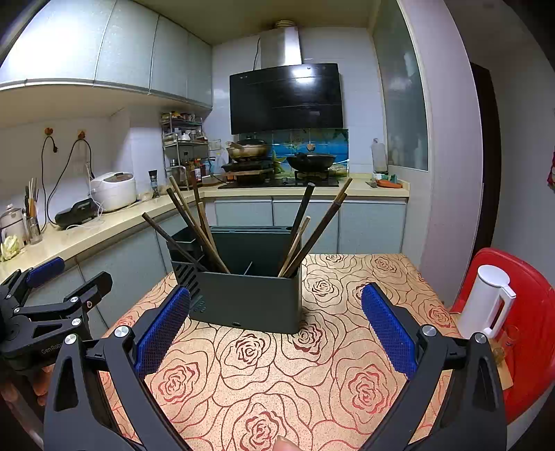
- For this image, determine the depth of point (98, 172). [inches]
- around 40.4in
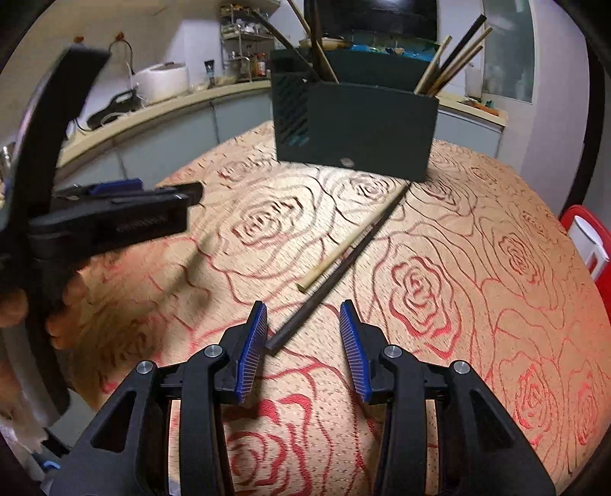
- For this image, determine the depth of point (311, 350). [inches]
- around 4.7in
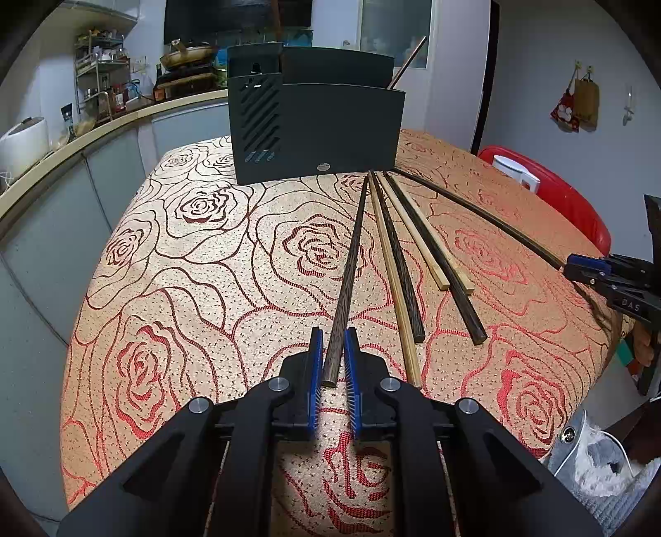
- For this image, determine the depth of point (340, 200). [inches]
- around 9.7in
